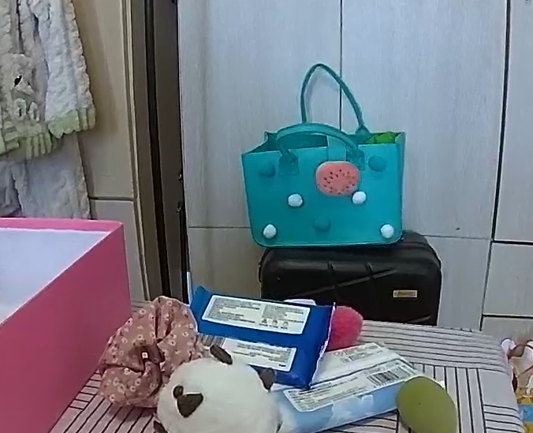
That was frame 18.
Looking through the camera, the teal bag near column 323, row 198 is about 1115 mm away.
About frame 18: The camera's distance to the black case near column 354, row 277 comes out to 1098 mm.
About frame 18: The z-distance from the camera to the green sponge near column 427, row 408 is 405 mm.
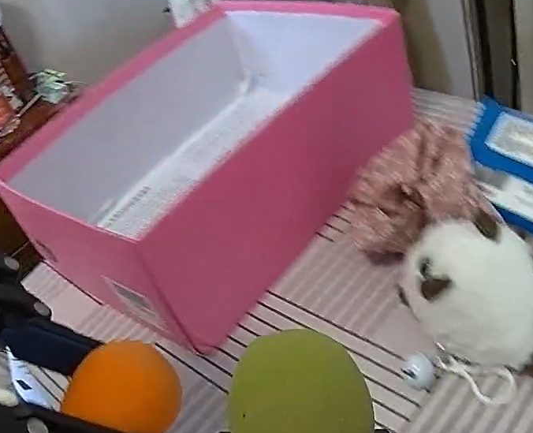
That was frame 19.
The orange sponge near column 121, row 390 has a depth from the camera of 189 mm.
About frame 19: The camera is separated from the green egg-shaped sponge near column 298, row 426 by 127 mm.
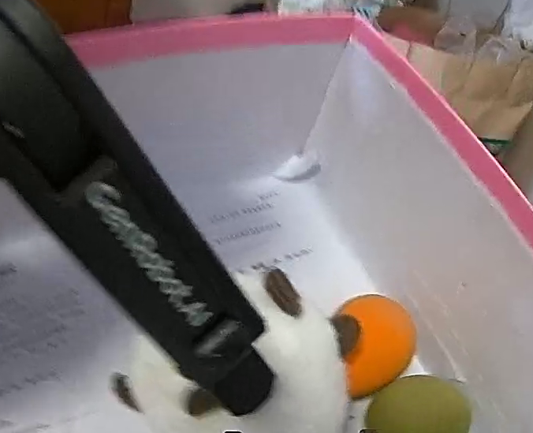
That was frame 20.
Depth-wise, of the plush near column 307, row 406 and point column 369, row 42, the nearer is the plush near column 307, row 406.
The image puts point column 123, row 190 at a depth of 90 mm.
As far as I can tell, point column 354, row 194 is 291 mm from the camera.
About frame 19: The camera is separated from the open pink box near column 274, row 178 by 378 mm.
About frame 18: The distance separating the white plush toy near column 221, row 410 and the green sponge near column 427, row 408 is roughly 155 mm.
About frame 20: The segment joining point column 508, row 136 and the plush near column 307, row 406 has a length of 975 mm.
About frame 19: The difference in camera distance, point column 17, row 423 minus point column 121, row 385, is -38 mm.
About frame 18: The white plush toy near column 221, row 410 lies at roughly 364 mm from the camera.
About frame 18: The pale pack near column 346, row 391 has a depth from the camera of 435 mm.
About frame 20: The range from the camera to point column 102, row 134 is 84 mm.
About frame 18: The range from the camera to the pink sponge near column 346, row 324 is 521 mm.
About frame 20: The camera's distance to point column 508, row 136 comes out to 1027 mm.
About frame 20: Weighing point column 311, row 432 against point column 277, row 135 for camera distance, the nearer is point column 311, row 432.
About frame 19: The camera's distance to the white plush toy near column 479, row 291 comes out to 283 mm.
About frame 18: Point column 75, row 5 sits 1366 mm from the camera.
